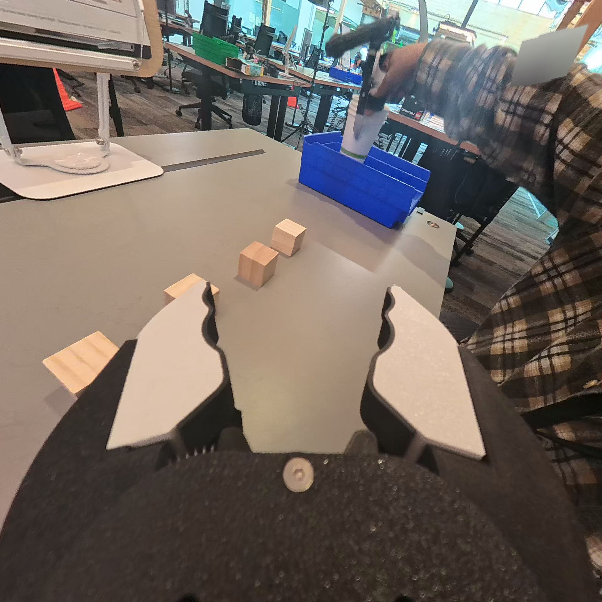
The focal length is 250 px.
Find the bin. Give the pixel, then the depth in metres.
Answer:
(358, 182), 0.568 metres

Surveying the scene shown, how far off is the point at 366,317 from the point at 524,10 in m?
7.224

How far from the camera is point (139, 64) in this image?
39.5 cm

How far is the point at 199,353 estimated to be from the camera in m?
0.080

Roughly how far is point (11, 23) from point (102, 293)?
12.61 inches

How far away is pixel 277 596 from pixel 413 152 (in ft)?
6.670

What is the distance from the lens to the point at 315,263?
0.421 m

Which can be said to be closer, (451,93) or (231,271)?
(231,271)

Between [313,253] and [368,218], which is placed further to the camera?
[368,218]

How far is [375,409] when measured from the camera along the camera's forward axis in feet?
0.235

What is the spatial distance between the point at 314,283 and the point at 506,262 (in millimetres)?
2996

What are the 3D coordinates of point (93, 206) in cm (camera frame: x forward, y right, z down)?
(37.7, -30.9, -14.2)

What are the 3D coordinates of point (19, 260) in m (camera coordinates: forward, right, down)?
(0.280, -0.312, -0.045)

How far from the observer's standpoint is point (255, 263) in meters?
0.328

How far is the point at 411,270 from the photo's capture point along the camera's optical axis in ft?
1.598

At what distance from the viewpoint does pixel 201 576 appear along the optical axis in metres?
0.038

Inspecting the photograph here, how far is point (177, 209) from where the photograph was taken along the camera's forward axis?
42.5cm

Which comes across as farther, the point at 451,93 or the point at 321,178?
the point at 321,178
